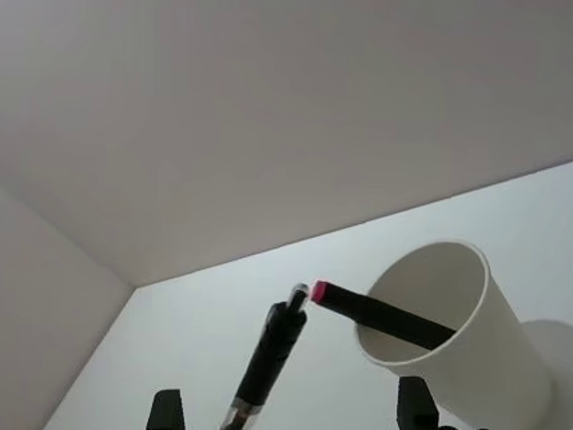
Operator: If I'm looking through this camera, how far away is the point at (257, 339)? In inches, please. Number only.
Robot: 23.8
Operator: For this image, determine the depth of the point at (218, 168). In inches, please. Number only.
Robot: 25.3
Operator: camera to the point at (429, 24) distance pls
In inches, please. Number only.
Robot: 16.4
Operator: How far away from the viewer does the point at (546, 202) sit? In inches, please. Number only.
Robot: 17.7
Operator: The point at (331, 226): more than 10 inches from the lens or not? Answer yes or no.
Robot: yes
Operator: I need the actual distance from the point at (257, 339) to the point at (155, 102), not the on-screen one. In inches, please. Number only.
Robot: 11.6
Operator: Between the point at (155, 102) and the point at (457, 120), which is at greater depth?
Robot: point at (155, 102)
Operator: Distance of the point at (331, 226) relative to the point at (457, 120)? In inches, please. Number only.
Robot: 8.7
